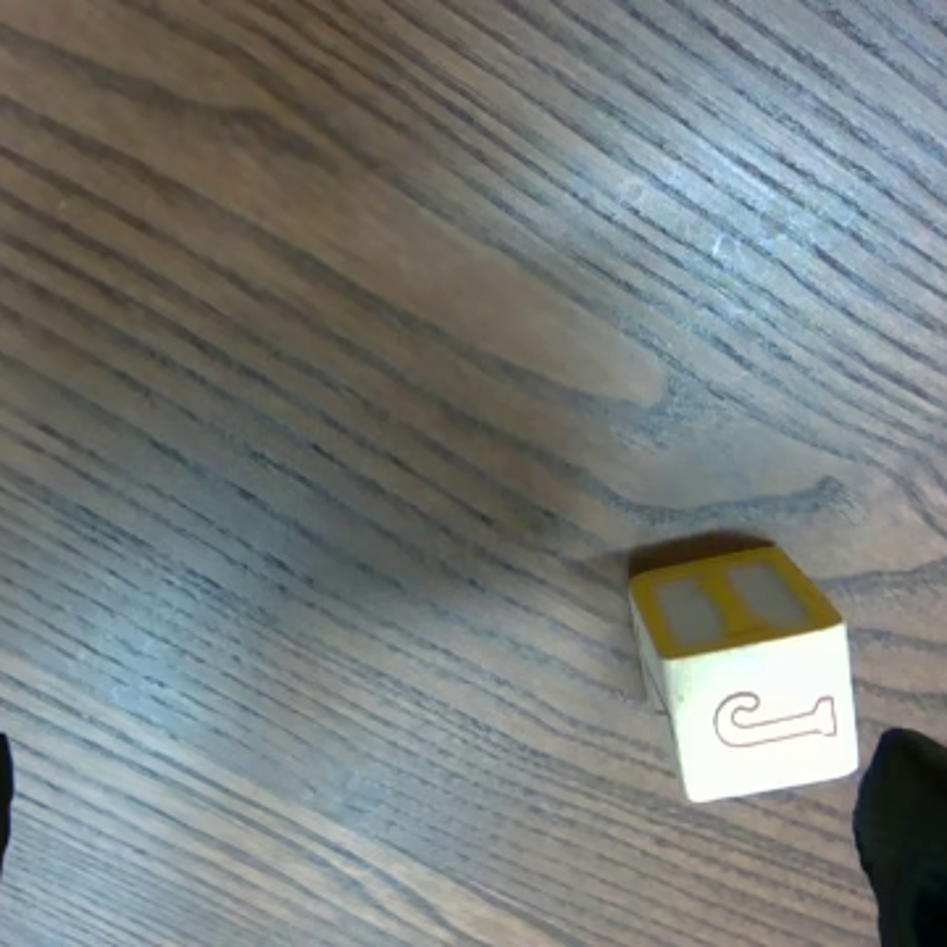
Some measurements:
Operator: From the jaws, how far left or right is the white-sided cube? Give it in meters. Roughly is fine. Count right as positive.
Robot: 0.06
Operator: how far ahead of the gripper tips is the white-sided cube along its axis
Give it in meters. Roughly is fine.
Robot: 0.05
